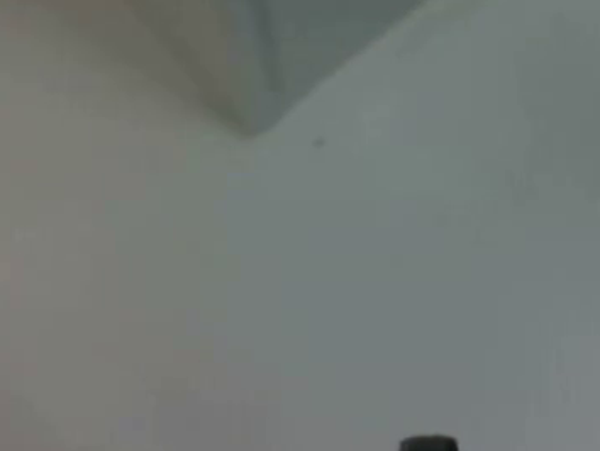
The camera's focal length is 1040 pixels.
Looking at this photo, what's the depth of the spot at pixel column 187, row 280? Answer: 40.9 cm.
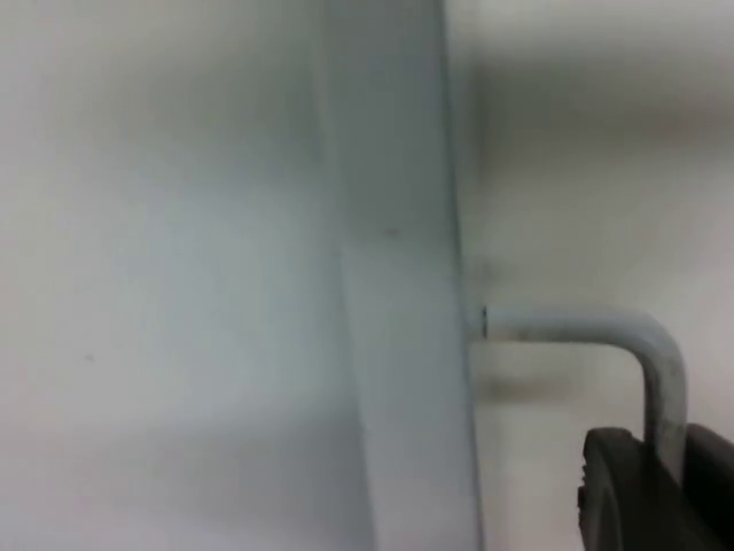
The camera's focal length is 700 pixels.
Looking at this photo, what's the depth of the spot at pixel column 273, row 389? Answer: 17.3 cm.
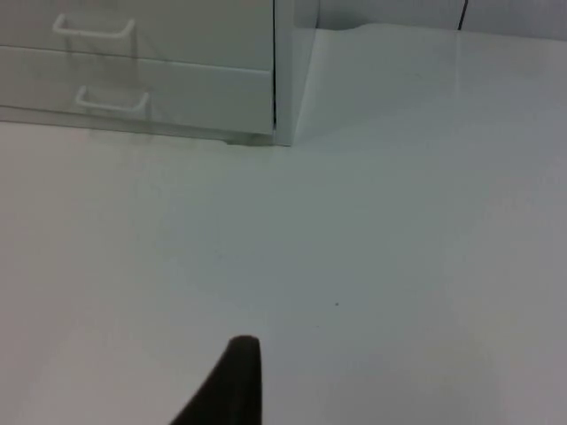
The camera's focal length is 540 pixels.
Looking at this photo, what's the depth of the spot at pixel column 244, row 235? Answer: 50.3 cm.
